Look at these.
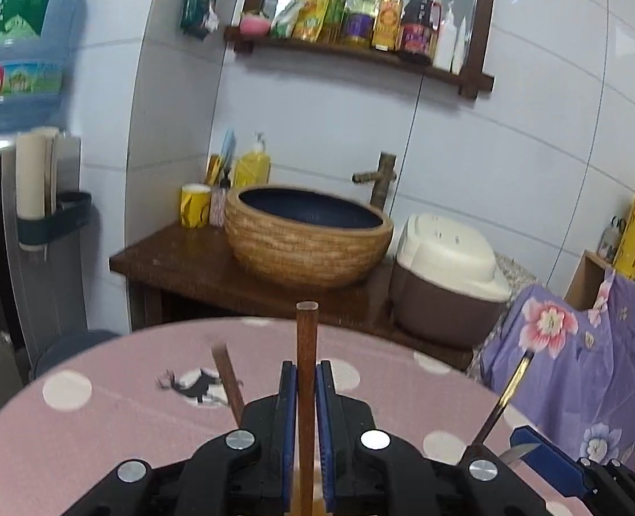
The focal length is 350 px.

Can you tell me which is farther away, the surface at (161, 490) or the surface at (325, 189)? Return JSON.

{"answer": "surface at (325, 189)"}

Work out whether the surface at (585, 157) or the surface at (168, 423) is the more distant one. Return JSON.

{"answer": "surface at (585, 157)"}

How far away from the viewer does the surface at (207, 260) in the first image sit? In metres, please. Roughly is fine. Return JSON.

{"answer_m": 0.75}

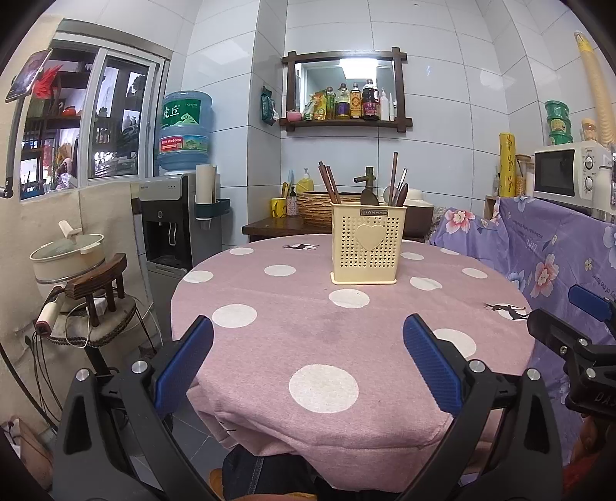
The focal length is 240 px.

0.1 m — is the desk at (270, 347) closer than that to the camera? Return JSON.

{"answer": false}

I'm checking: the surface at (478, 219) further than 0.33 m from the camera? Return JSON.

{"answer": true}

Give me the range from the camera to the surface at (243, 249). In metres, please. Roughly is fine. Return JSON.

{"answer_m": 0.69}

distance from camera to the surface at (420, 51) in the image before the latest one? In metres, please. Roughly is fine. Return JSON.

{"answer_m": 0.74}

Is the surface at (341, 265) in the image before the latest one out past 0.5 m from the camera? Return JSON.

{"answer": true}

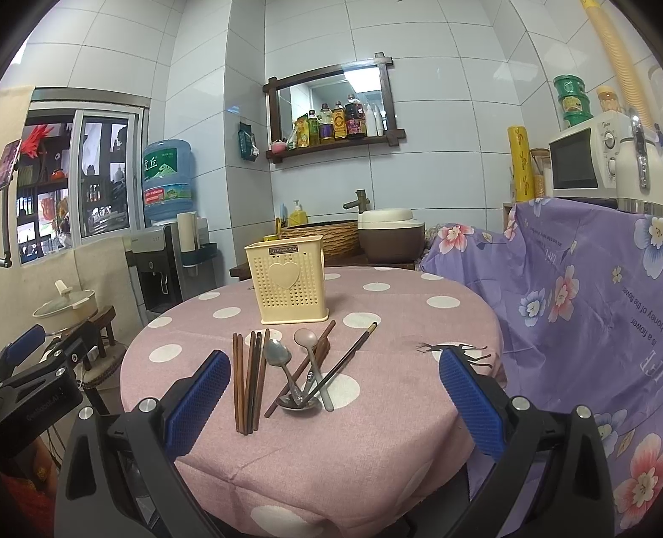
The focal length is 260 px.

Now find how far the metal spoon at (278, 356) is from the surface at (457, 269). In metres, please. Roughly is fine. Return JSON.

{"answer_m": 0.65}

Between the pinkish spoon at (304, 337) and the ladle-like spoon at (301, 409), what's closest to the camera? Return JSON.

{"answer": "ladle-like spoon"}

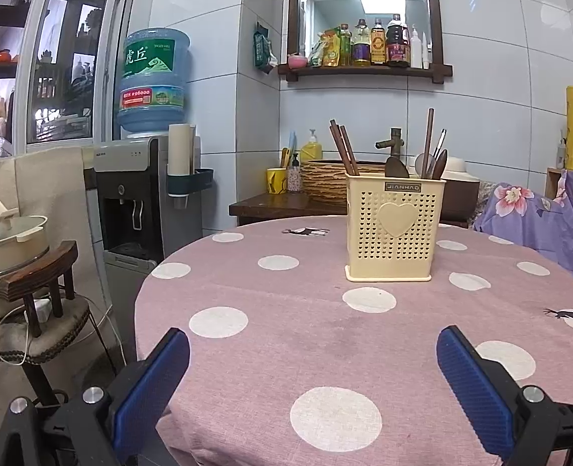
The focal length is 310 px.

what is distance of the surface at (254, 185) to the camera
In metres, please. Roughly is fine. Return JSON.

{"answer_m": 1.24}

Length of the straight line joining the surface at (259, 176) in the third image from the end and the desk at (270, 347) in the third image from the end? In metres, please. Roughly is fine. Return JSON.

{"answer_m": 1.04}

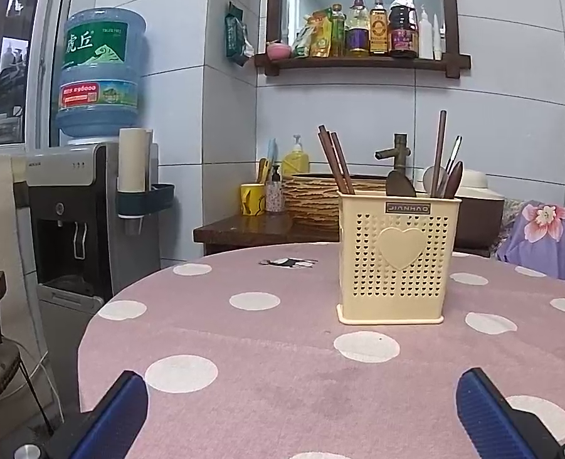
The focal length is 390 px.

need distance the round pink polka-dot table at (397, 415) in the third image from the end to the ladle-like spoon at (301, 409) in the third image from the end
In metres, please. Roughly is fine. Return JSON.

{"answer_m": 0.10}

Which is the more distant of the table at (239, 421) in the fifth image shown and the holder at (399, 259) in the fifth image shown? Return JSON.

{"answer": "holder"}

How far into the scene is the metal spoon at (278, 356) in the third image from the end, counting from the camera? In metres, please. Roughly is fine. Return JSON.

{"answer_m": 0.35}

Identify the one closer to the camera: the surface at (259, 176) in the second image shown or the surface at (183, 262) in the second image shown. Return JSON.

{"answer": "surface at (183, 262) in the second image shown"}

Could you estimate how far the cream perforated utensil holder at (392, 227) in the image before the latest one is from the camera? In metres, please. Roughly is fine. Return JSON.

{"answer_m": 0.41}

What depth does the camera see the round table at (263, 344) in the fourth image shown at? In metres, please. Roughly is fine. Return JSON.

{"answer_m": 0.30}

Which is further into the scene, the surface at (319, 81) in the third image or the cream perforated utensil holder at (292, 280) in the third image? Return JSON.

{"answer": "surface at (319, 81) in the third image"}

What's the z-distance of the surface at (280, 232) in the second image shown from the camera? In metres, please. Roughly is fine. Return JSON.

{"answer_m": 1.01}

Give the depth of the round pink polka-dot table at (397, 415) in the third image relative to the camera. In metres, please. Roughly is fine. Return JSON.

{"answer_m": 0.23}

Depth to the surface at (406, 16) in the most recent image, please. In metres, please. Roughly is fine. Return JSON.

{"answer_m": 1.11}

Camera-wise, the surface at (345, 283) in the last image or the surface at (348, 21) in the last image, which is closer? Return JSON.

{"answer": "surface at (345, 283) in the last image"}

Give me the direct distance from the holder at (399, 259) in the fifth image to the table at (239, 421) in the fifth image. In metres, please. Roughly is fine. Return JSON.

{"answer_m": 0.26}

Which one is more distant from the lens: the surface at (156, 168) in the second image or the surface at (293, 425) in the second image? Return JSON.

{"answer": "surface at (156, 168) in the second image"}

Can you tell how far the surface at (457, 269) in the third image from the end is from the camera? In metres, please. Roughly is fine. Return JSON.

{"answer_m": 0.76}

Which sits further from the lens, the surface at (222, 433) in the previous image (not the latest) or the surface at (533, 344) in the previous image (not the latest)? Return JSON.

{"answer": "surface at (533, 344) in the previous image (not the latest)"}

